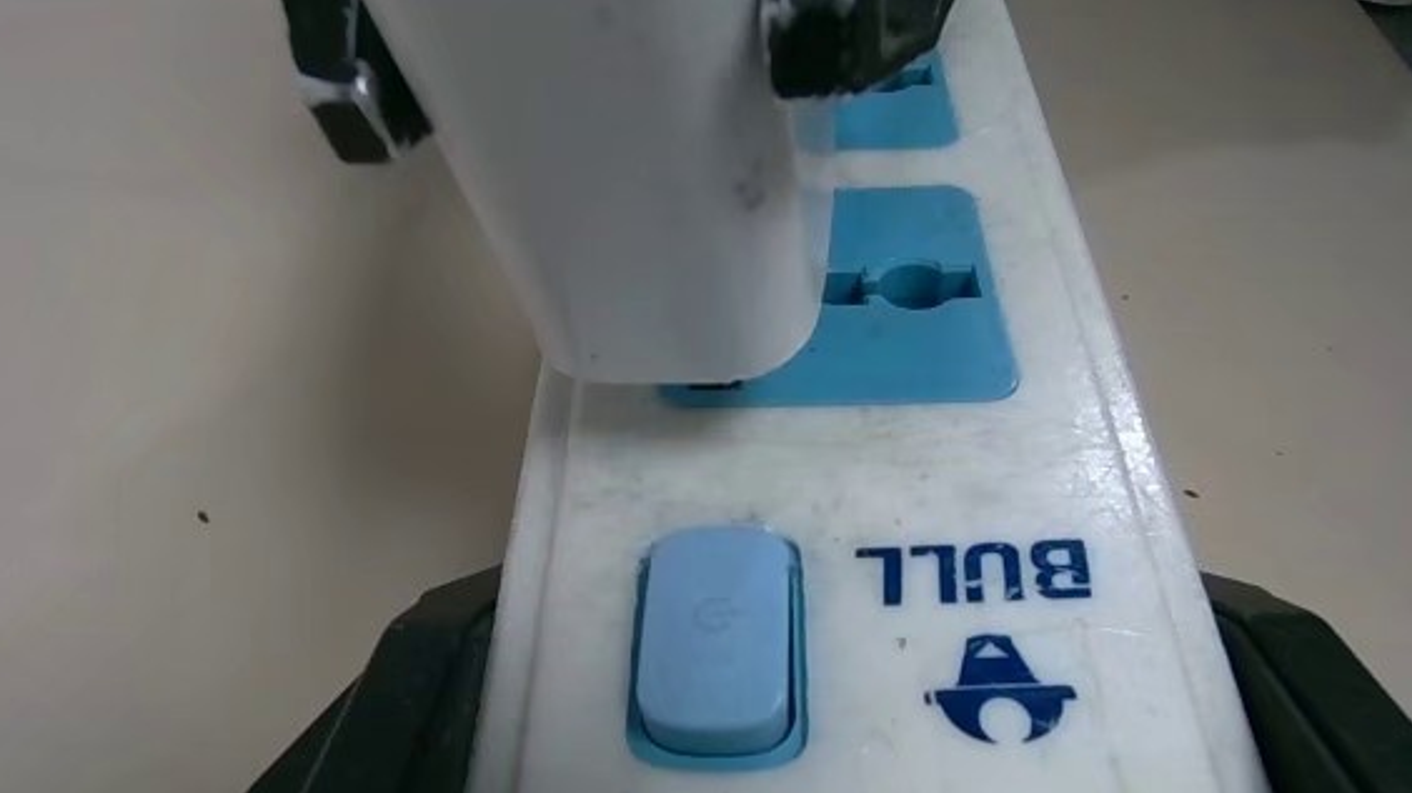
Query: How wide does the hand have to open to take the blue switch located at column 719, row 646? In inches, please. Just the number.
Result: 0.5
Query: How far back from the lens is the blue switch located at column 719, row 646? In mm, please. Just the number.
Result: 72
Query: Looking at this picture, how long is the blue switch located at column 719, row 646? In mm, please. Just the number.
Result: 19
